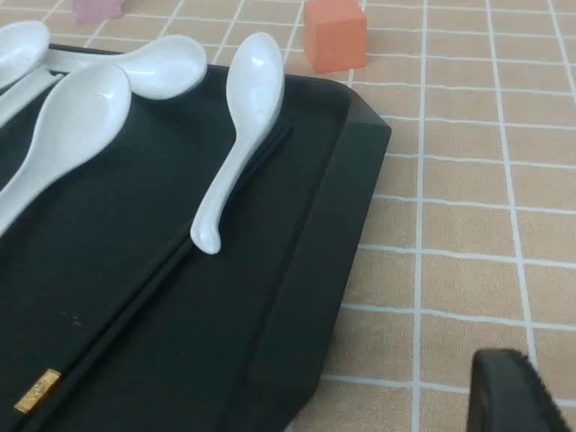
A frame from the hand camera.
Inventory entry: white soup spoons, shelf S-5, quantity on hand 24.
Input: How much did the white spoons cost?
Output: The photo can't tell me that.
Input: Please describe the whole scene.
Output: A black tray holding white spoons and dark chopsticks rests on a tan surface with a grid of white lines. An orange block sits just beyond the tray, and part of a pinkish-purple block shows at the top left. A dark, blurry shape, probably part of the gripper, pokes in at the lower right.
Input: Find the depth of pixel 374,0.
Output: ~0.52 m
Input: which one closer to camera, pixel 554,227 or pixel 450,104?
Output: Pixel 554,227
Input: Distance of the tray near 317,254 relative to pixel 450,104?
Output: ~0.17 m
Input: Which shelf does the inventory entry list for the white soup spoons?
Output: The entry lists them on shelf S-5.
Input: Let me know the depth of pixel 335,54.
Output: ~0.43 m
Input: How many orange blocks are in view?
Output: Just one.
